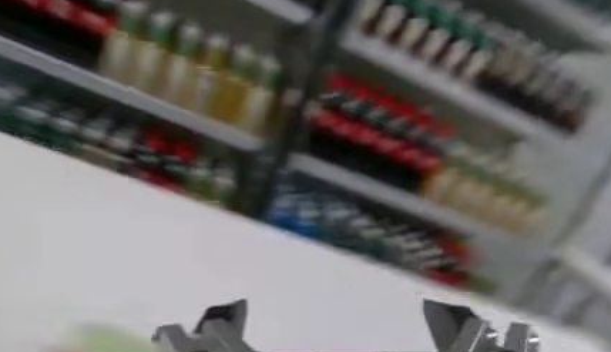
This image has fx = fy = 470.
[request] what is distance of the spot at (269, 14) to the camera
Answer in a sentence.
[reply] The distance between the camera and the spot at (269, 14) comes out to 57.1 inches.
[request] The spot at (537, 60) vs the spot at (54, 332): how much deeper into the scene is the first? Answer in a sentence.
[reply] The spot at (537, 60) is more remote from the camera than the spot at (54, 332) by 43.1 inches.
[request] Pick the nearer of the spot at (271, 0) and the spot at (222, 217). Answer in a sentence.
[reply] For the spot at (271, 0) versus the spot at (222, 217), closer to the camera is the spot at (222, 217).
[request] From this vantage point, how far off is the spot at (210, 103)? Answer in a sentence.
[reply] In camera coordinates, the spot at (210, 103) has a depth of 49.4 inches.
